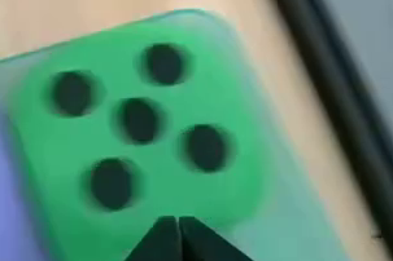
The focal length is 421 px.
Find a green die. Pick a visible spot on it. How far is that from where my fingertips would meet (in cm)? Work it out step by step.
Where the fingertips would meet: at (176, 235), depth ≈ 10.9 cm
Green die: at (133, 140), depth ≈ 13.3 cm
Forward = object depth − fingertip depth = 13.3 − 10.9 = 2.4 cm
Right of the fingertips ≈ -1.1 cm
Down from the fingertips ≈ -2.6 cm
Distance = √(forward² + right² + down²) = √(2.4² + (-1.1)² + (-2.6)²) = 3.7 cm
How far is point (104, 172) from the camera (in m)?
0.129
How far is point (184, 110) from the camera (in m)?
0.136
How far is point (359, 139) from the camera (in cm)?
21.7
